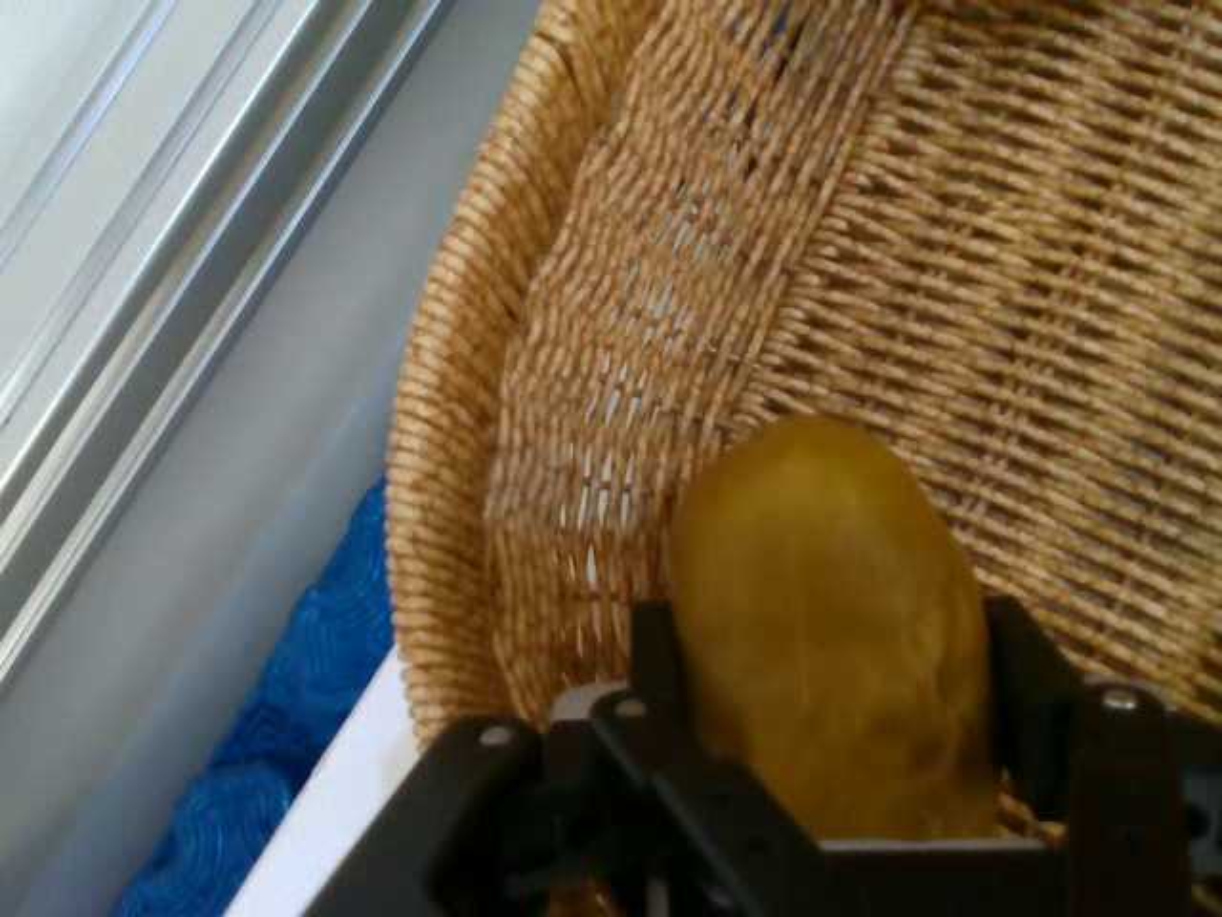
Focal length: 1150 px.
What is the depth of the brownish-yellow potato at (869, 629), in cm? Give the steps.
Physical size ≈ 4.3 cm
Opposite edges: (687, 656), (983, 613)
Apparent size = √((983 − 687)² + (656 − 613)²) = 299 px
Depth = focal length × physical size ÷ apparent size = 1150 × 4.3 ÷ 299 = 16.5 cm
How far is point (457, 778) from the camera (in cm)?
12.4
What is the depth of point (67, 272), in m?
0.33
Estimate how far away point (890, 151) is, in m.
0.24
